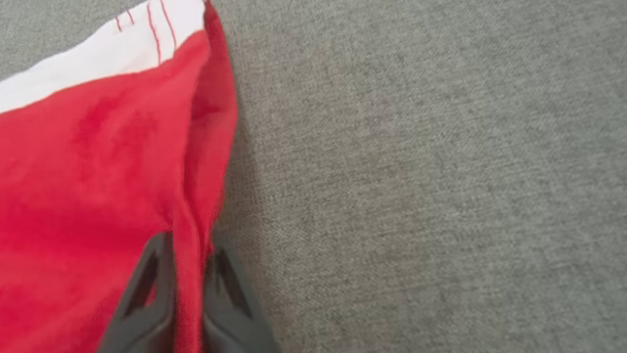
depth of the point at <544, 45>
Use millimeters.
about 142 millimeters
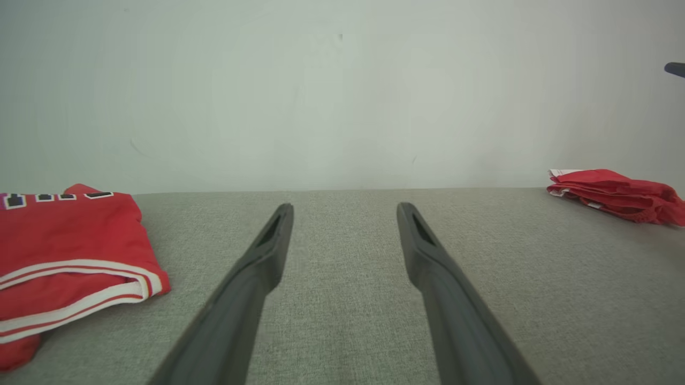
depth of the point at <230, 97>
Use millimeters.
about 470 millimeters
